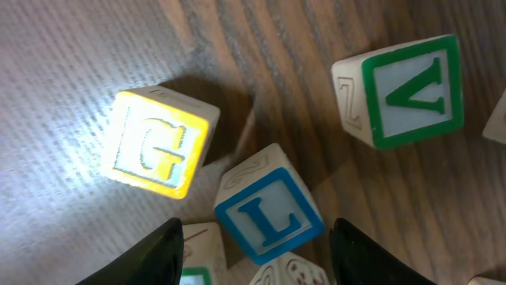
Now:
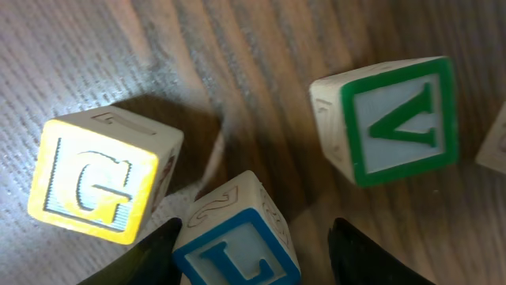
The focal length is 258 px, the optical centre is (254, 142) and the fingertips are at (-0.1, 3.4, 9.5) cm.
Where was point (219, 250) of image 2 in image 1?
[254, 205]
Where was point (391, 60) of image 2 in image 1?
[405, 42]
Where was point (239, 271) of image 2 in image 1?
[271, 224]
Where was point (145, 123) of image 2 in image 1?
[188, 99]
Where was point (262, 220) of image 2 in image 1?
[291, 178]
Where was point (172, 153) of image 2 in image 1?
[213, 124]
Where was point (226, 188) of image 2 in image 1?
[256, 158]
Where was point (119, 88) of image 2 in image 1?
[165, 70]
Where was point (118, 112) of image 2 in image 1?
[165, 90]
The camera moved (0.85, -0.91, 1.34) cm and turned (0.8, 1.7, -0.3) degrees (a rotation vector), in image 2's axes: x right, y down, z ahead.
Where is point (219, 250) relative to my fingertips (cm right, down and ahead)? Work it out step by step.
Match in image 1: (254, 205)
Lens distortion: small
Without the rotation = (254, 205) rotated by (-0.8, -1.7, 0.3) degrees = (246, 209)
Disparity in y = 209 - 250 = -41 px
Pixels from centre = 209 - 142 = 67 px
Depth = (focal length * move down - pixels from centre * move ahead) / disparity = (258 * (-0.91) - 67 * 1.34) / (-41) = (-234.78 - 89.78) / (-41) = -324.56 / (-41) = 7.9 cm
Right of the camera = (x - centre x) * depth / focal length = (219 - 254) * 7.9 / 258 = -1.1 cm
Down from the camera = (y - centre y) * depth / focal length = (250 - 142) * 7.9 / 258 = 3.3 cm
Offset = (right, down, depth) - fingertips = (-1.1, 3.3, 7.9) - (-0.1, 3.4, 9.5) = (-1.0, -0.1, -1.6) cm
Would the fingertips close on that exact spot? yes
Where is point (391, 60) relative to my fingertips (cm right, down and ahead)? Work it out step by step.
Match in image 1: (405, 42)
Lens distortion: small
Without the rotation = (405, 42) rotated by (-0.8, -1.7, 0.3) degrees = (395, 48)
Disparity in y = 48 - 60 = -12 px
Pixels from centre = 48 - 142 = -94 px
Depth = (focal length * move down - pixels from centre * move ahead) / disparity = (258 * (-0.91) - (-94) * 1.34) / (-12) = (-234.78 - (-125.96)) / (-12) = -108.82 / (-12) = 9.1 cm
Right of the camera = (x - centre x) * depth / focal length = (391 - 254) * 9.1 / 258 = 4.8 cm
Down from the camera = (y - centre y) * depth / focal length = (60 - 142) * 9.1 / 258 = -2.9 cm
Offset = (right, down, depth) - fingertips = (4.8, -2.9, 9.1) - (-0.1, 3.4, 9.5) = (4.9, -6.3, -0.4) cm
Would the fingertips close on that exact spot? no
